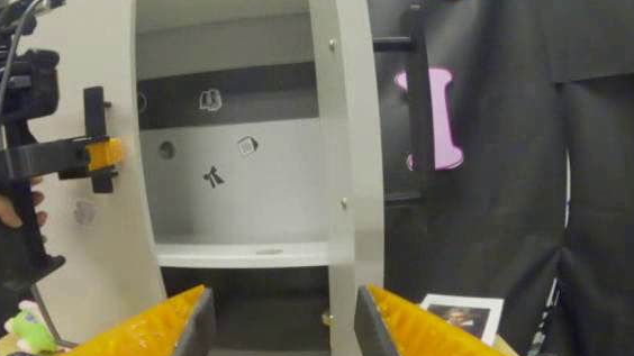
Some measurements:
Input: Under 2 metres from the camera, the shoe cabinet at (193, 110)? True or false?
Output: True
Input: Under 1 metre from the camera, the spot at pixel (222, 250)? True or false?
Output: True
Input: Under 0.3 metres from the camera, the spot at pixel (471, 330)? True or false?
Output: False
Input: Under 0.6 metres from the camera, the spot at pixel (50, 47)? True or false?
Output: True
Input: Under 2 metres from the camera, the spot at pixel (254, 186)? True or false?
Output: True
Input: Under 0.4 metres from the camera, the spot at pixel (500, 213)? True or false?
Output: False
